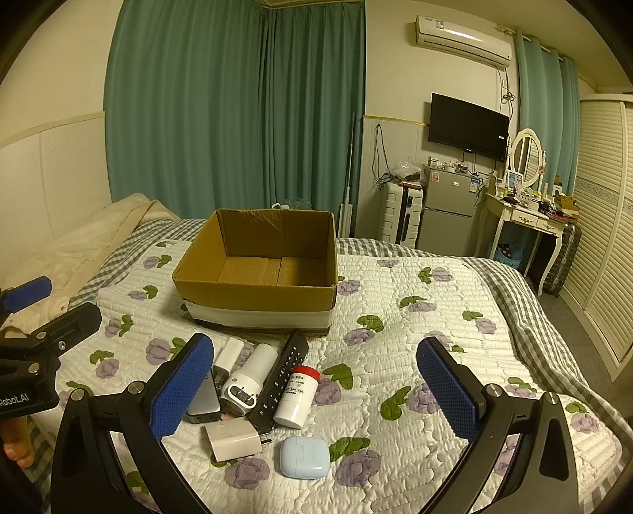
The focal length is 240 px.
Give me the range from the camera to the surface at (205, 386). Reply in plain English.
About 22.6 centimeters from the camera.
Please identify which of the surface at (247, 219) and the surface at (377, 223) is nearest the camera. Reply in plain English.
The surface at (247, 219), I think.
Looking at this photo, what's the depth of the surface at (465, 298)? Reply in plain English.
The depth is 38.4 centimeters.
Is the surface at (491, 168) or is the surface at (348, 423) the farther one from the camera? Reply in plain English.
The surface at (491, 168) is deeper.
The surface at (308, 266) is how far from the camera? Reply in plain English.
The camera is 47.0 centimeters from the surface at (308, 266).
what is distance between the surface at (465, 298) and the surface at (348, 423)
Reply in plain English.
approx 30.9 centimeters
